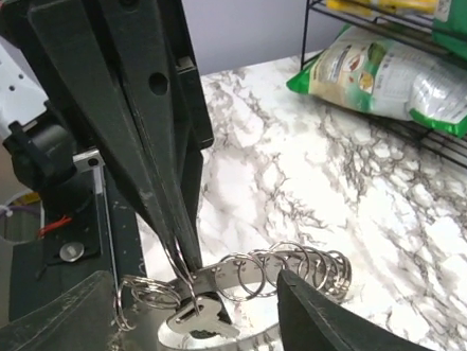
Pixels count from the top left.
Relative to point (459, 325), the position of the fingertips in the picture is higher.
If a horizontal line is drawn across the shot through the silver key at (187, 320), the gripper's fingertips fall above it.
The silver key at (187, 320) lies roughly 4.0 cm from the fingertips.
